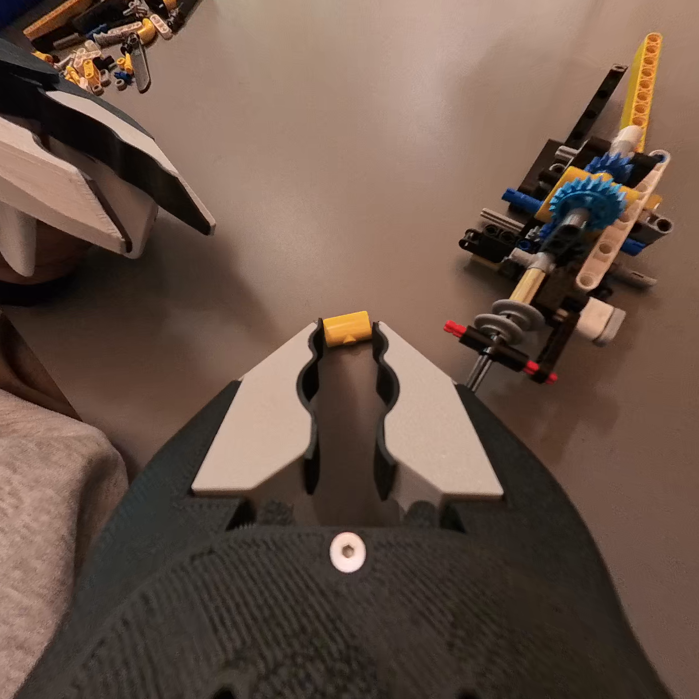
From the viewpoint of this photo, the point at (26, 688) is 4.0 centimetres away.
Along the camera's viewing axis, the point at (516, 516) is 5.9 centimetres out.
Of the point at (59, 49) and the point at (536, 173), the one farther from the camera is the point at (59, 49).
